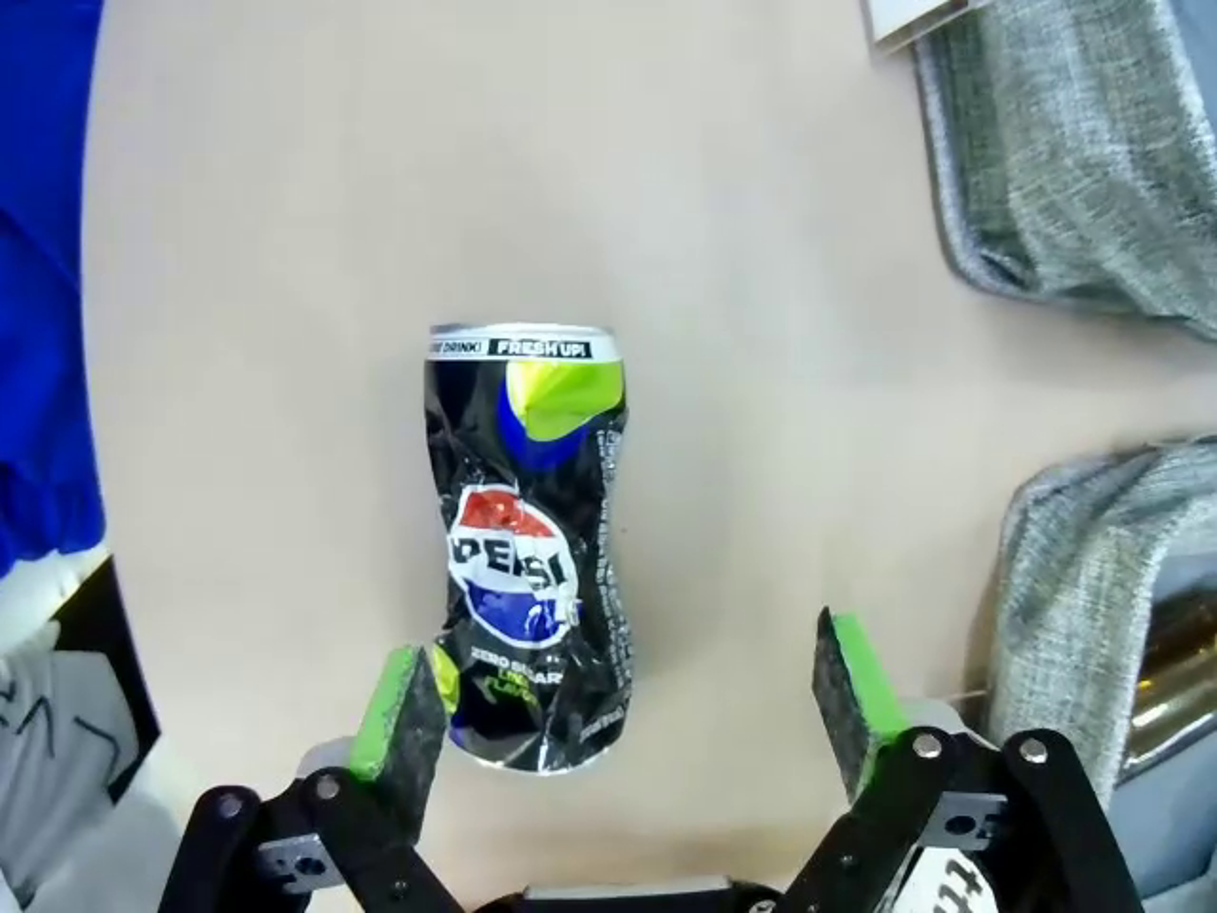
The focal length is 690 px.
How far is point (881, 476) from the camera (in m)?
0.223
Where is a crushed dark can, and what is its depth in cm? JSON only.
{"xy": [525, 398], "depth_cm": 17.3}
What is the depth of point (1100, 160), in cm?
12.5
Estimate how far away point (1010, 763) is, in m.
0.083
